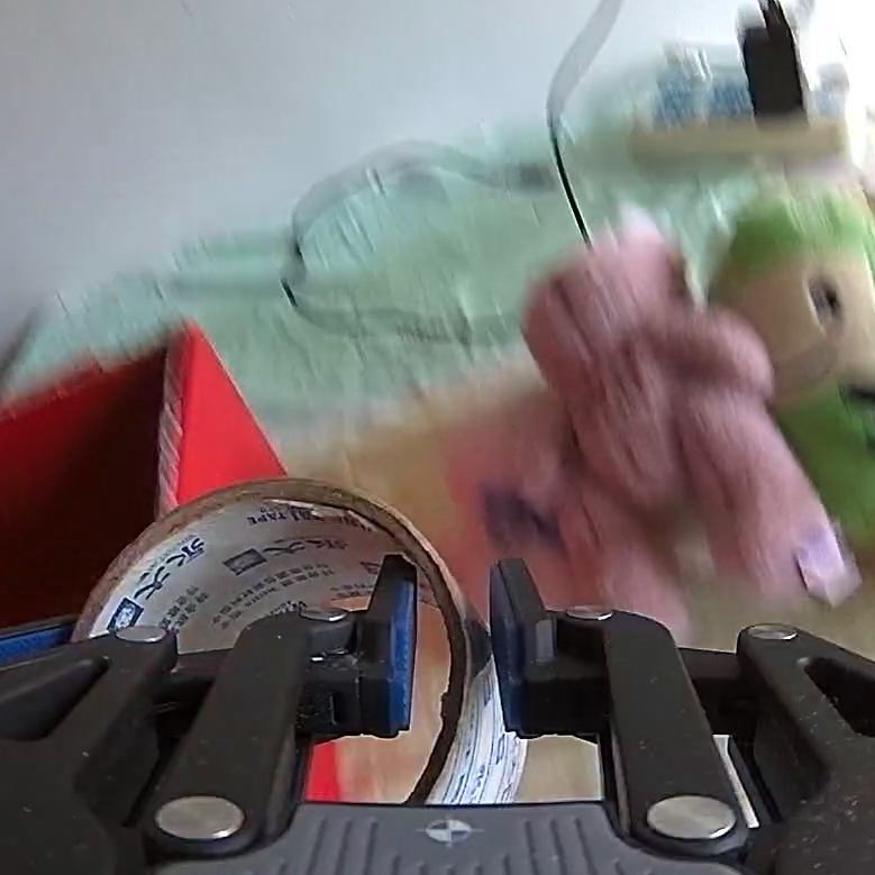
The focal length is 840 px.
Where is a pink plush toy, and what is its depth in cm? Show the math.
Position in the image: (664, 389)
Edges: (525, 496), (767, 398)
Size in pixels = sqrt((767 - 525)^2 + (496 - 398)^2) = 261 px
Physical size: about 8.6 cm
Distance = focal length * physical size / size in pixels = 840 * 8.6 / 261 = 27.7 cm
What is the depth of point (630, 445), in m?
0.26
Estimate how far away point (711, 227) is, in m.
0.49
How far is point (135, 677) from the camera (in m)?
0.08
